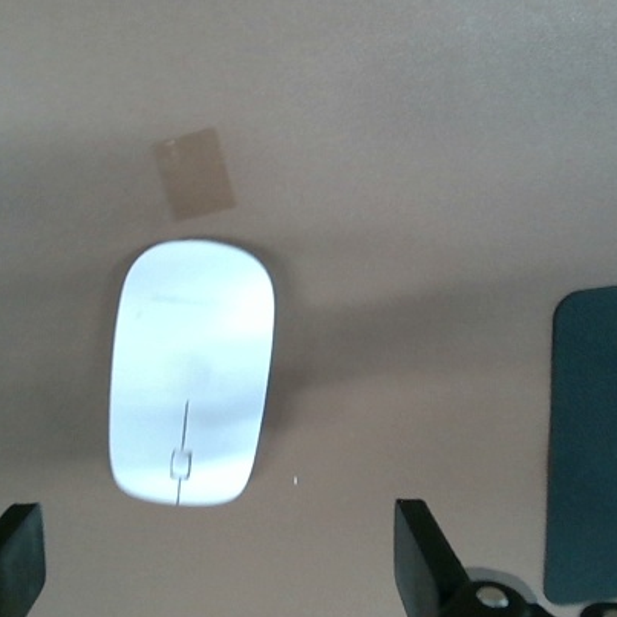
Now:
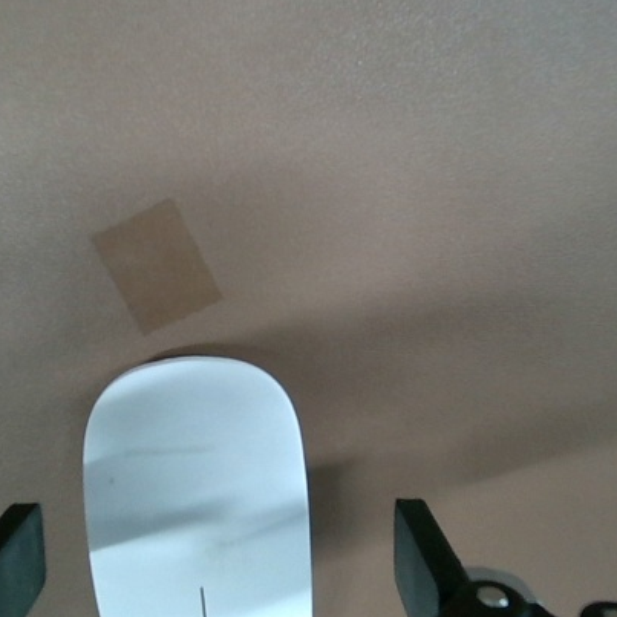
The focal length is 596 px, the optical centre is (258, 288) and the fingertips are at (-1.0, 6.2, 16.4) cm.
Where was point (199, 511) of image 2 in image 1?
[196, 348]
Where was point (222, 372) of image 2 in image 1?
[228, 256]
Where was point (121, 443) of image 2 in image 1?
[149, 291]
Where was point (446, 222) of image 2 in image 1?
[398, 182]
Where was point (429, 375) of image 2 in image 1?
[368, 286]
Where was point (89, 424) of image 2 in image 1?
[129, 274]
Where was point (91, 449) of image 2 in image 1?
[127, 291]
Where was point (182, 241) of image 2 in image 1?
[216, 159]
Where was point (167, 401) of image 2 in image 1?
[186, 268]
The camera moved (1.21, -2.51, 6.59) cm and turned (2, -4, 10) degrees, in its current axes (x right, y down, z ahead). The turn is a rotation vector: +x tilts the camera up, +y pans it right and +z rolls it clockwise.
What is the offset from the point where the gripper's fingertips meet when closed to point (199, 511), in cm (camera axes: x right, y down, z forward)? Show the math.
In image 1: (196, 348)
Lens distortion: small
With the camera's turn undone = (196, 348) rotated by (-2, 4, -10) degrees = (251, 375)
Disparity in y = 375 - 511 = -136 px
Pixels from centre = 375 - 288 = 87 px
Depth = (focal length * move down - pixels from centre * move ahead) / disparity = (596 * (-2.51) - 87 * 6.59) / (-136) = (-1495.96 - 573.33) / (-136) = -2069.29 / (-136) = 15.2 cm
Right of the camera = (x - centre x) * depth / focal length = (199 - 258) * 15.2 / 596 = -1.5 cm
Down from the camera = (y - centre y) * depth / focal length = (511 - 288) * 15.2 / 596 = 5.7 cm
Offset = (right, down, depth) - fingertips = (-1.5, 5.7, 15.2) - (-1.0, 6.2, 16.4) = (-0.5, -0.5, -1.2) cm
Between the fingers? yes
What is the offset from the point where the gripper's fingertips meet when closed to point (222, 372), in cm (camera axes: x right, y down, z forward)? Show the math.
In image 1: (228, 256)
Lens distortion: small
With the camera's turn undone = (228, 256) rotated by (-2, 4, -10) degrees = (266, 279)
Disparity in y = 279 - 372 = -93 px
Pixels from centre = 279 - 288 = -9 px
Depth = (focal length * move down - pixels from centre * move ahead) / disparity = (596 * (-2.51) - (-9) * 6.59) / (-93) = (-1495.96 - (-59.31)) / (-93) = -1436.65 / (-93) = 15.4 cm
Right of the camera = (x - centre x) * depth / focal length = (222 - 258) * 15.4 / 596 = -0.9 cm
Down from the camera = (y - centre y) * depth / focal length = (372 - 288) * 15.4 / 596 = 2.2 cm
Offset = (right, down, depth) - fingertips = (-0.9, 2.2, 15.4) - (-1.0, 6.2, 16.4) = (0.1, -4.0, -1.0) cm
Between the fingers? no
